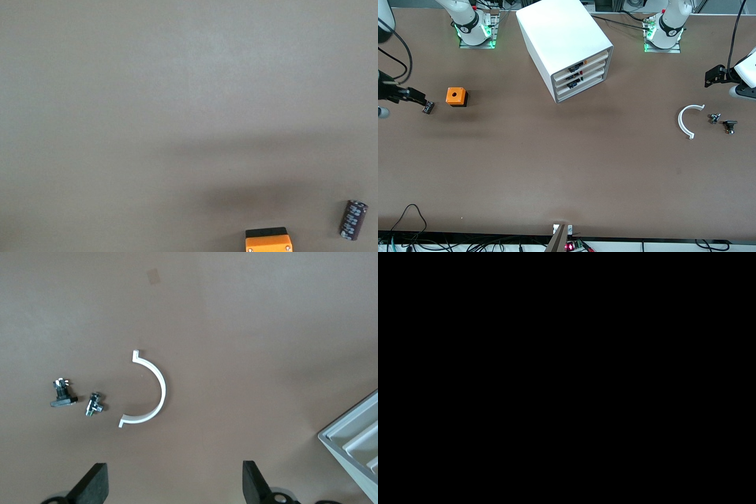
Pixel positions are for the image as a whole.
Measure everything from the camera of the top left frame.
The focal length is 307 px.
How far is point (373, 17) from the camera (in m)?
0.45
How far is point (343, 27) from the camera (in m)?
0.46
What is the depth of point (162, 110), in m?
0.49
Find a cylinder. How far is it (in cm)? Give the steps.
Position in the image: (354, 220)
Edge pixels: (346, 239), (359, 201)
Size in pixels = sqrt((359 - 346)**2 + (239 - 201)**2) = 40 px
Real size ~ 6.7 cm
Distance from the camera = focal length * real size / size in pixels = 307 * 6.7 / 40 = 51.4 cm
